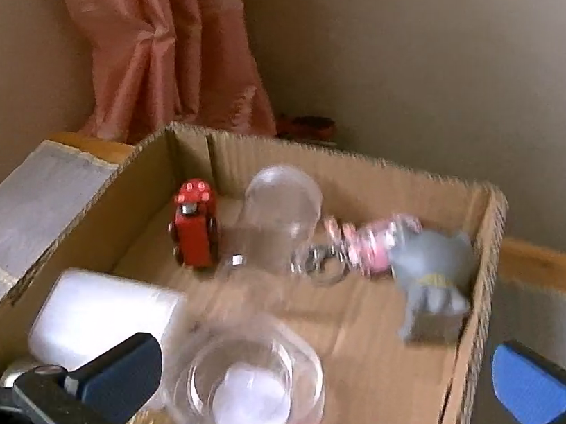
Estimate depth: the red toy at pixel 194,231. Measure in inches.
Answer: 12.6in.
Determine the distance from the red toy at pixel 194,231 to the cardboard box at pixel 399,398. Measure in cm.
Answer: 16.2cm.
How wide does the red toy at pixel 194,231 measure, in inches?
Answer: 1.2in.
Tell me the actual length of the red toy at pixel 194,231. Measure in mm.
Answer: 59mm.
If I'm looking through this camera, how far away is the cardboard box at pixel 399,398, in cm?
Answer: 28.5cm.
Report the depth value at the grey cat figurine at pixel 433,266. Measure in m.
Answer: 0.303m.
